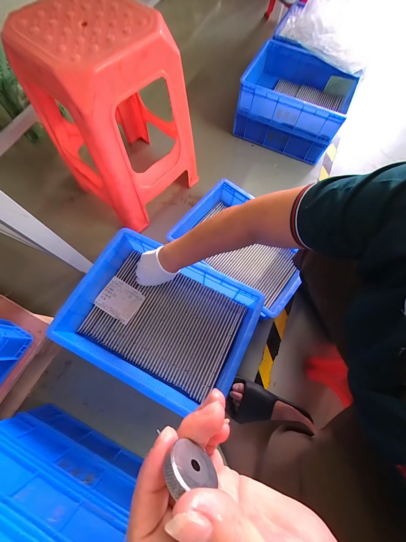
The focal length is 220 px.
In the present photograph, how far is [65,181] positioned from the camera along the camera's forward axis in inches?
33.55

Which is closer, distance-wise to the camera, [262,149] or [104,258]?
[104,258]

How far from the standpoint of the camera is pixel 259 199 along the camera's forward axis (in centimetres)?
33.8

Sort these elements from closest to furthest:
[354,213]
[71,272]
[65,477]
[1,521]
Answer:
[354,213] → [1,521] → [65,477] → [71,272]

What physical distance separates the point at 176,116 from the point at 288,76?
0.60 m

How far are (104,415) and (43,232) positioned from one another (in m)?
0.49

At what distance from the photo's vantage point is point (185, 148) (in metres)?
0.70

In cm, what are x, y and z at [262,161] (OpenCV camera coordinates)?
(25.5, -46.9, 92.5)

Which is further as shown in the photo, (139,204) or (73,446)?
(139,204)

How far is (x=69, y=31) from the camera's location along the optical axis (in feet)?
1.39

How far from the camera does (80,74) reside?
15.69 inches

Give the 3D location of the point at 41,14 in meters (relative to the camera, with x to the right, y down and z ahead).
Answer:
(-0.332, -0.525, 0.444)

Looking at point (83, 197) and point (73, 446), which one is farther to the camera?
point (83, 197)

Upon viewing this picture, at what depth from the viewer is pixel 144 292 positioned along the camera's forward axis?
1.904 ft

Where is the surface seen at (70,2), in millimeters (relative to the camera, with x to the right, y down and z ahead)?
(-276, -560, 452)

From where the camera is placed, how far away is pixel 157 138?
86.8 centimetres

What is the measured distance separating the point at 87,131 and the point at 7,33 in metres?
0.21

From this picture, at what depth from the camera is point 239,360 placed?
46.7 centimetres

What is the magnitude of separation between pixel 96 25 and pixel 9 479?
33.07 inches

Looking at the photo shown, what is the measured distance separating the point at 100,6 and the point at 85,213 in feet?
1.86

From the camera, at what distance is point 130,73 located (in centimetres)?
43.9

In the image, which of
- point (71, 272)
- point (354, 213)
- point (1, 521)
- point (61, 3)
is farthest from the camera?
point (71, 272)

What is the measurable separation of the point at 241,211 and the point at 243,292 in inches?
9.14
